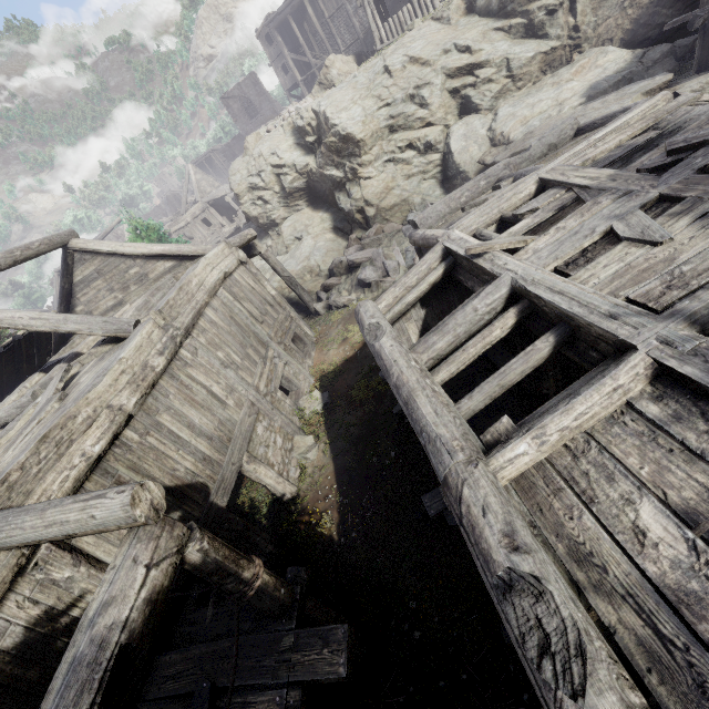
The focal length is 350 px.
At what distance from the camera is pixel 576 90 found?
1276cm

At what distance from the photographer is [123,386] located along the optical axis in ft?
21.1

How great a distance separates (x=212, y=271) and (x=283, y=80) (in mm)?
40599

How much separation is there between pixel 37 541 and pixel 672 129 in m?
10.4

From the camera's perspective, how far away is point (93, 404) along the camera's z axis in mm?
5859

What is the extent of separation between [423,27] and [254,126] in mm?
43972

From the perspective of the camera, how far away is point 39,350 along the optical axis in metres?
12.8

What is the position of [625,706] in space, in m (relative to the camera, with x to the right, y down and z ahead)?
(1.45, 1.88, 1.89)

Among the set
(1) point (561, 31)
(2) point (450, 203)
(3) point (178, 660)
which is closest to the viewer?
(3) point (178, 660)

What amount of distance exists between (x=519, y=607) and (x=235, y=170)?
23136mm

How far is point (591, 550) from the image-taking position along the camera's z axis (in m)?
2.68

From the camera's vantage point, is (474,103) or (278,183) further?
(278,183)

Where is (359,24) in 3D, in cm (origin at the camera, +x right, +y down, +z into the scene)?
(49, -3234, 3478)

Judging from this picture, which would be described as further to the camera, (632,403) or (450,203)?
(450,203)

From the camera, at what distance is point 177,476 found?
6551mm

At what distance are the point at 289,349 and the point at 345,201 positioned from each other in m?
8.57

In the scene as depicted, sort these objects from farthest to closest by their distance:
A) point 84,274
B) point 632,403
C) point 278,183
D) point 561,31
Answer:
point 278,183, point 561,31, point 84,274, point 632,403

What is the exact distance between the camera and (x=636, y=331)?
10.9 feet

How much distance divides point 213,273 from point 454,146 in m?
11.0

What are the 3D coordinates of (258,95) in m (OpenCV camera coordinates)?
(-13.30, -35.89, 49.19)

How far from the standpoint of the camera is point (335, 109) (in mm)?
15312

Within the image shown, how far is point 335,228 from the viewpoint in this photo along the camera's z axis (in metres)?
18.6

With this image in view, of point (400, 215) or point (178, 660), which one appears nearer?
point (178, 660)
